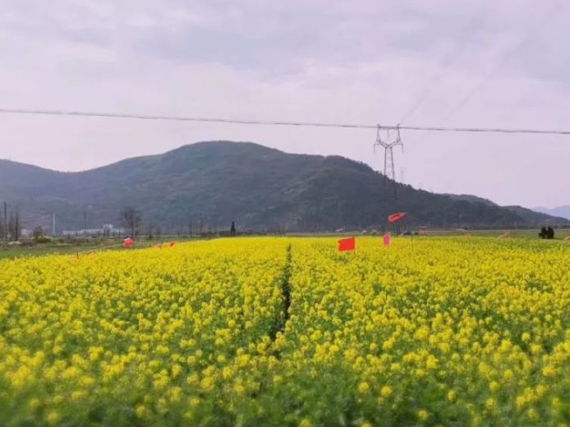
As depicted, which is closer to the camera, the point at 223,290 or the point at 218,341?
the point at 218,341

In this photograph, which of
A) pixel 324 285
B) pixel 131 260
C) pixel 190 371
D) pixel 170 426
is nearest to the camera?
pixel 170 426

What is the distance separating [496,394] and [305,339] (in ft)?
9.97

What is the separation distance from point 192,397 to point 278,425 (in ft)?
2.41

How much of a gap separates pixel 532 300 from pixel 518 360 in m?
4.43

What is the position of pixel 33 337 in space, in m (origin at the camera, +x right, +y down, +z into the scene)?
(-2.72, 1.34, 7.88)

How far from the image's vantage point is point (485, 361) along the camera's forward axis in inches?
238

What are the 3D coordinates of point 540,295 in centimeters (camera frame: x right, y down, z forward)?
(392, 126, 1069)

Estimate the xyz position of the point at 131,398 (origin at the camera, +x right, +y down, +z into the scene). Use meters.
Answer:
(-1.02, 1.23, 4.80)

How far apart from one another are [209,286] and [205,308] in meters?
2.11

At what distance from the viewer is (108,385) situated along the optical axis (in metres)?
5.22

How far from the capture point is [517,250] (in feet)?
77.8

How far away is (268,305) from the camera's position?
1087 cm

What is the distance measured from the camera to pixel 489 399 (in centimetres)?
473

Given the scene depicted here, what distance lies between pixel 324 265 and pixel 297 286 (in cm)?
393

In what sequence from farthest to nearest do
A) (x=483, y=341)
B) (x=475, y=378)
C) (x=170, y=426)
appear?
(x=483, y=341)
(x=475, y=378)
(x=170, y=426)

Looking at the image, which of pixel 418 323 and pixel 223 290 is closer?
pixel 418 323

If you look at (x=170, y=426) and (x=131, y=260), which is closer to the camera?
(x=170, y=426)

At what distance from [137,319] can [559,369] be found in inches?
226

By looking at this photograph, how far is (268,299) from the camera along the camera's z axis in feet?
36.8

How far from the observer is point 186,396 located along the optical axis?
16.3 feet

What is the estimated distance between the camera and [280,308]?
455 inches

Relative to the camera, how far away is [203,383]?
5384 millimetres
